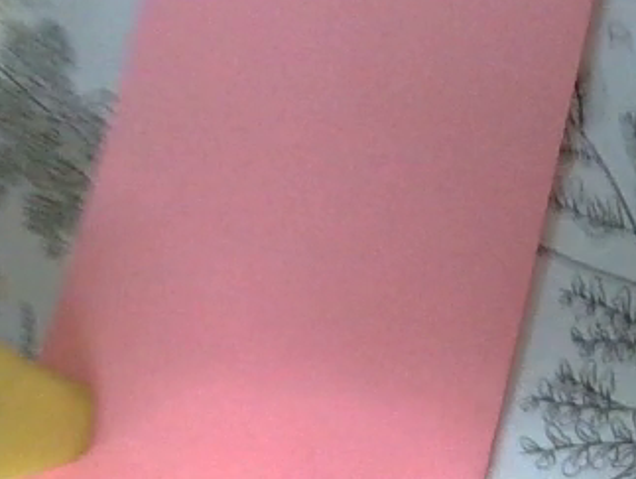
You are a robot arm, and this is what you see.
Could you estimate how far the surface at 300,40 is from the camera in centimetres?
The distance from the camera to the surface at 300,40 is 17.8 cm.
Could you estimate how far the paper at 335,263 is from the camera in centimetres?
The distance from the camera to the paper at 335,263 is 16.5 cm.
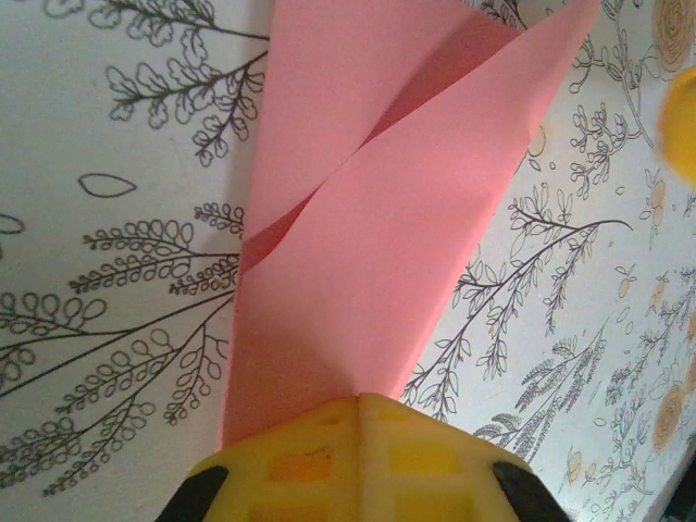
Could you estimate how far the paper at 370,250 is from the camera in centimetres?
The distance from the camera to the paper at 370,250 is 8.8 cm.
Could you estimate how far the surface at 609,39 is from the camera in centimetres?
The distance from the camera to the surface at 609,39 is 13.3 cm.
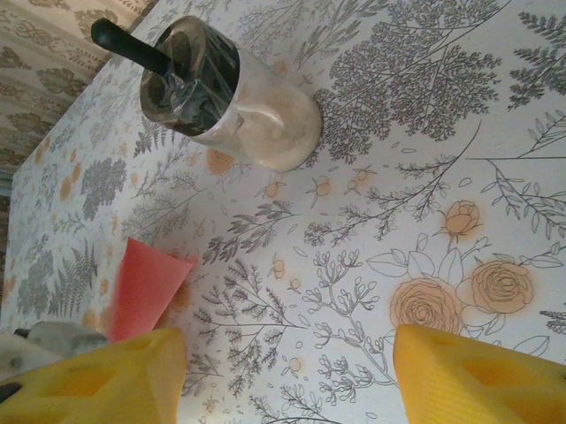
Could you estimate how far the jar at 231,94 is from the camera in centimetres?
The distance from the camera to the jar at 231,94 is 18.9 cm.
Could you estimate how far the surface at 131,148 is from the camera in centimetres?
The distance from the camera to the surface at 131,148 is 43.2 cm.
